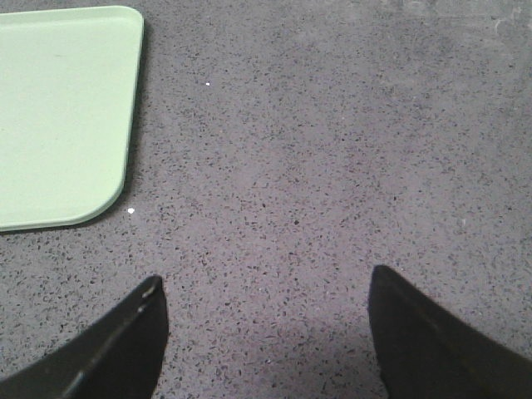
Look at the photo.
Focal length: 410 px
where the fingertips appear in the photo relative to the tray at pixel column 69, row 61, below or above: below
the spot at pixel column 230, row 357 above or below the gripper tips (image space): below
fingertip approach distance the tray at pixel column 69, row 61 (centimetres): 31
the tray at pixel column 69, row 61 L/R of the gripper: left
